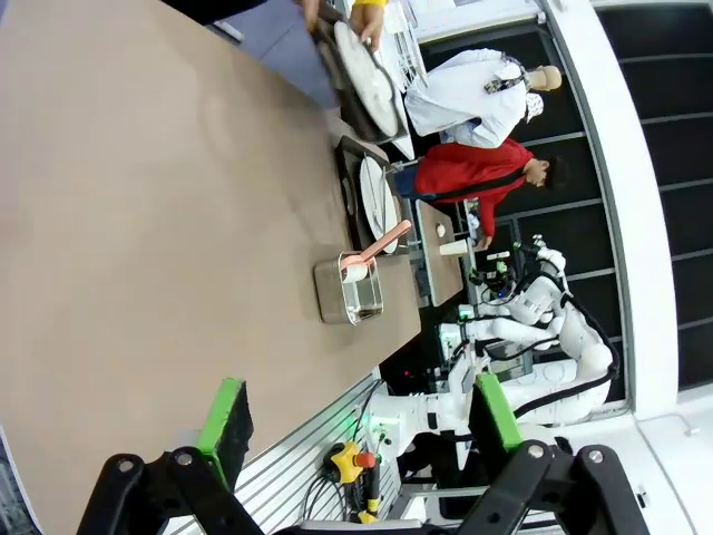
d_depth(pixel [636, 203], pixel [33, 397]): 3.520 m
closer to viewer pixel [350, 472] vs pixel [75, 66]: pixel [75, 66]
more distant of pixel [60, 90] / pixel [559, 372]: pixel [559, 372]
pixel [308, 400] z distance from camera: 0.595 m
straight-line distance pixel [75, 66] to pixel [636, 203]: 4.914 m
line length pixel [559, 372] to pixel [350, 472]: 4.144 m
